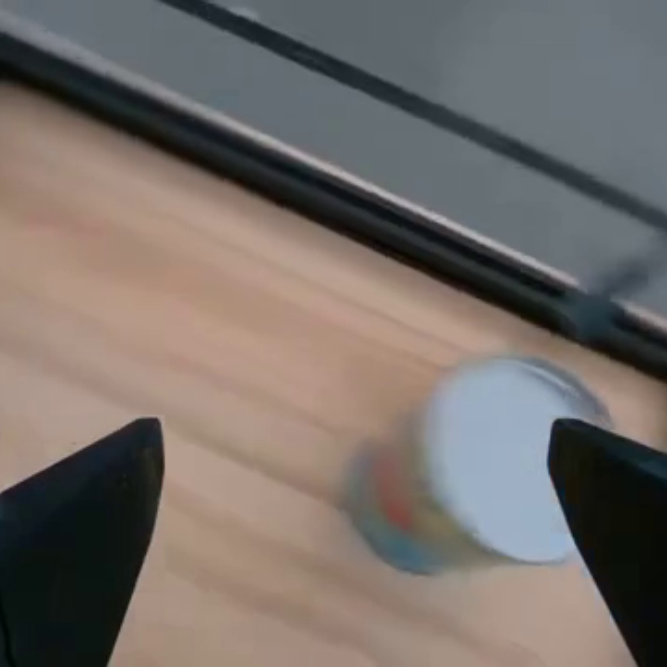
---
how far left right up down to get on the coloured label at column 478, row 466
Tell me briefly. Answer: About 4.2 cm right and 4.7 cm down.
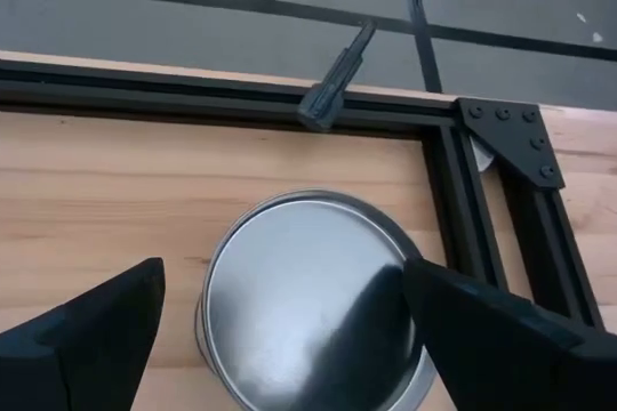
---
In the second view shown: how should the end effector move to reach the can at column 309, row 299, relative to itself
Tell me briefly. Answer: Head 0.6 cm right, 0.9 cm down and 0.2 cm back.
